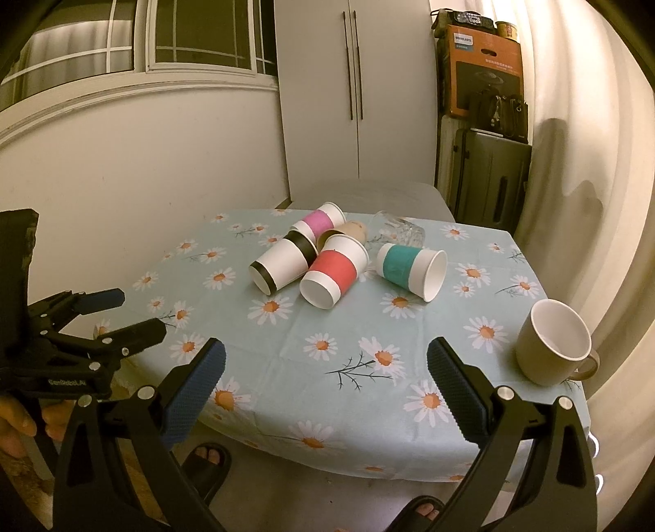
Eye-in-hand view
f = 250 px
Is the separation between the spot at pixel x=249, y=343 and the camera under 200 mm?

No

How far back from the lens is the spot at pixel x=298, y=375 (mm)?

Maybe 260 mm.

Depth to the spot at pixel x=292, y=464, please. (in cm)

Roughly 48 cm from the viewpoint.

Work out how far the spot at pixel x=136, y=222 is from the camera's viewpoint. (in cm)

Somewhere near 67 cm.

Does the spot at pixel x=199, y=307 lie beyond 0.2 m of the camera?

Yes

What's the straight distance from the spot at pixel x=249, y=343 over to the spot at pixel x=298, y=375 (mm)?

approx 81 mm

